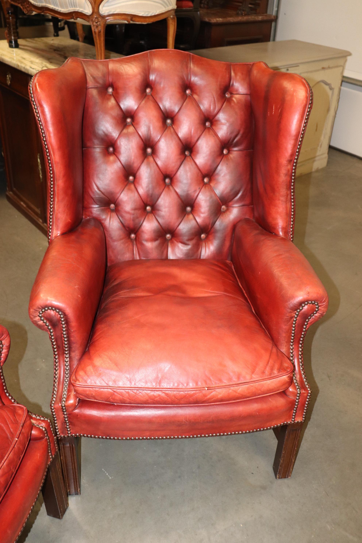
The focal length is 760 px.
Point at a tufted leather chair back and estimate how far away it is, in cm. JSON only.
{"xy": [171, 151], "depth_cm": 232.5}
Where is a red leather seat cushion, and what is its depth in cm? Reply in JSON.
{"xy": [177, 339], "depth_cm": 194.8}
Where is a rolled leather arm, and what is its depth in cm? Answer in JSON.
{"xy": [70, 290], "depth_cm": 190.7}
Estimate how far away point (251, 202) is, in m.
2.39
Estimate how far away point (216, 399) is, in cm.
190.5
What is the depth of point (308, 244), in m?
3.40
